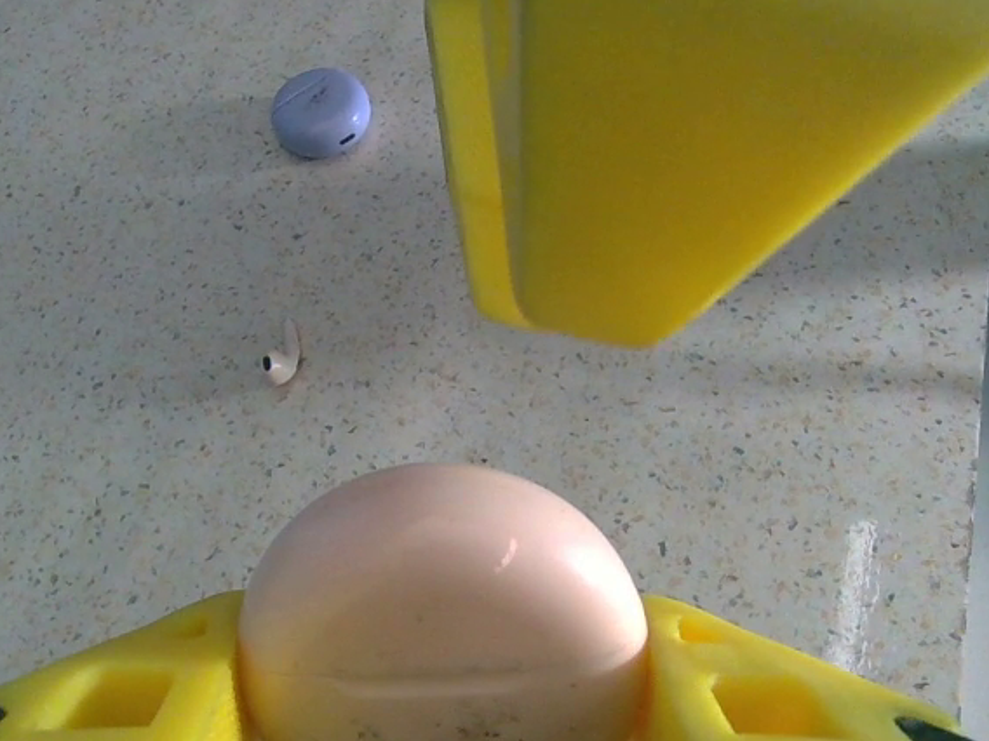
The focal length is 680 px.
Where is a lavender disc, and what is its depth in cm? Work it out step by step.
Location: (319, 112)
Opposite edges: (272, 113), (371, 113)
Size in the image = 371 - 272 = 99 px
Actual size ~ 4.9 cm
Distance = focal length * actual size / size in the image = 680 * 4.9 / 99 = 33.7 cm
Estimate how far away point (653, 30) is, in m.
0.043
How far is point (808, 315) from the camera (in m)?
0.273
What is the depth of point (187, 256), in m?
0.323
